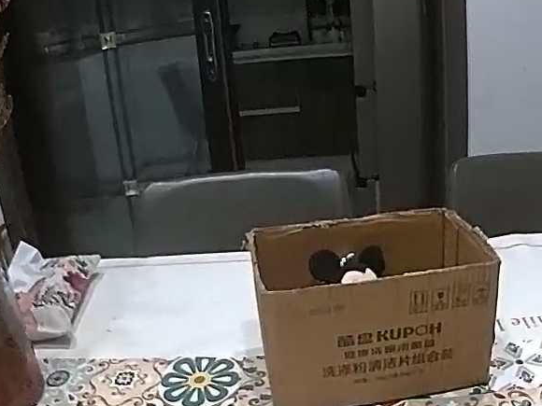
Question: If you cut the photo in half but wanted to keep the part of the cardboard box near (413,330), which half would you keep, left or right?
a: right
b: left
Answer: a: right

Question: Stitching this image onto the left end of a panorama, would the cardboard box near (413,330) sit nearer the stitch line than the far edge?
a: no
b: yes
Answer: b: yes

